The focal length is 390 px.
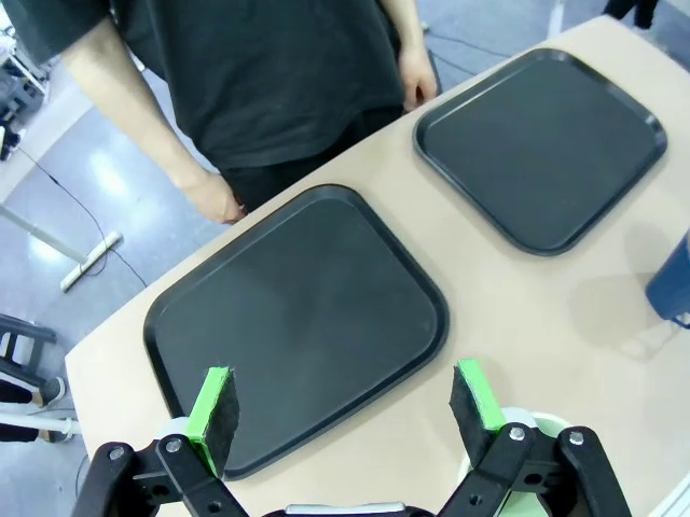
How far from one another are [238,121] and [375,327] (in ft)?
1.13

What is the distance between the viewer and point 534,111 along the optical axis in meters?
0.49

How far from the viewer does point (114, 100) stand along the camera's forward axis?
1.489ft

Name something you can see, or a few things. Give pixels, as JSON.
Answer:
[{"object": "mint-green tumbler", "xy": [551, 424]}]

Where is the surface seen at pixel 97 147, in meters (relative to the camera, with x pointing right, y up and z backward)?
(-1.685, 0.813, -2.220)

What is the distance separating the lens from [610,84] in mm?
465

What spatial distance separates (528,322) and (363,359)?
183mm

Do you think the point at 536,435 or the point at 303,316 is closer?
the point at 536,435

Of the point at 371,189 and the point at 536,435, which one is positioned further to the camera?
the point at 371,189

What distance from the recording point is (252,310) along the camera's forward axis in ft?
1.52

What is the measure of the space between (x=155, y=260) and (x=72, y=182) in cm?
117.5

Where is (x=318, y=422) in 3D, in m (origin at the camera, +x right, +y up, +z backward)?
(-0.027, -0.168, -0.395)

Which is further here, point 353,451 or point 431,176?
point 431,176

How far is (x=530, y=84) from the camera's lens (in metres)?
0.51

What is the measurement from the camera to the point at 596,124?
0.46 metres

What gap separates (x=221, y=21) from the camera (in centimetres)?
38.2

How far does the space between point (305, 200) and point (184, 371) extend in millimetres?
269

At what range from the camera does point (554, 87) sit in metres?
0.50
